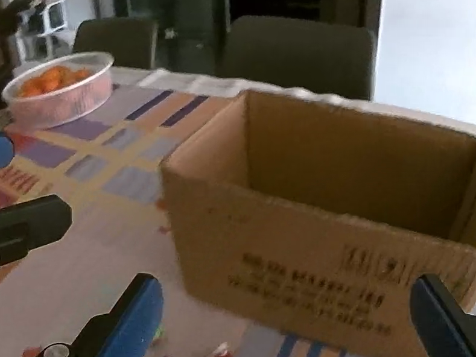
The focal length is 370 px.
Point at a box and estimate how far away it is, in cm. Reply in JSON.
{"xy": [309, 214], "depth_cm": 21.0}
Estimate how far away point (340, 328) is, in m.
0.266
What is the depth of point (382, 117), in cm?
31.6
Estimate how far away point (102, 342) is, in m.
0.075
